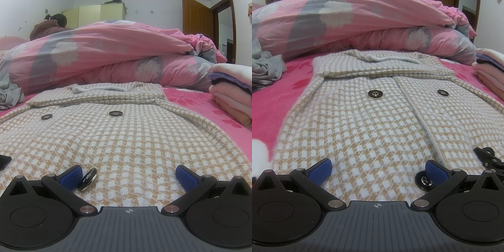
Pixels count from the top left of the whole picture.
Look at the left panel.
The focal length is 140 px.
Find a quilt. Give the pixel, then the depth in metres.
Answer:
[100, 58], 0.577 metres

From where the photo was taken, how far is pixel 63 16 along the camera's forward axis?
34.48 inches

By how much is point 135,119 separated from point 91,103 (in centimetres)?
15.9

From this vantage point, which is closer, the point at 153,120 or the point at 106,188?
the point at 106,188

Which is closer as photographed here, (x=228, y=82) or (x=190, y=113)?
(x=190, y=113)

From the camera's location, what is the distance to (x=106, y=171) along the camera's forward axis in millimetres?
137

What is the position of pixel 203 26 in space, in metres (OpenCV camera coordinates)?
(1.354, -1.798, 1.824)

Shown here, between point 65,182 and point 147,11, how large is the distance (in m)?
2.857

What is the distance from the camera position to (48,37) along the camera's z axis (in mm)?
528

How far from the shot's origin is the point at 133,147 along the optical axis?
6.79 inches

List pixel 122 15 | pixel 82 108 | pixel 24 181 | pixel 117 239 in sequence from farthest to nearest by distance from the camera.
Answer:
pixel 122 15 > pixel 82 108 > pixel 24 181 > pixel 117 239

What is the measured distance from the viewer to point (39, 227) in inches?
1.45

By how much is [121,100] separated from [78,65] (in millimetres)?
351

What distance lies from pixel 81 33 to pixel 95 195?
639 mm

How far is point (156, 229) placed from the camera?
4.2 cm

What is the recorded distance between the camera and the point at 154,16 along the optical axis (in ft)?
6.574

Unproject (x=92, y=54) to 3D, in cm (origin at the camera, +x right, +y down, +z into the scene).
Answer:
(-14.2, -30.4, 55.3)

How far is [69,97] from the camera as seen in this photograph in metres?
0.363
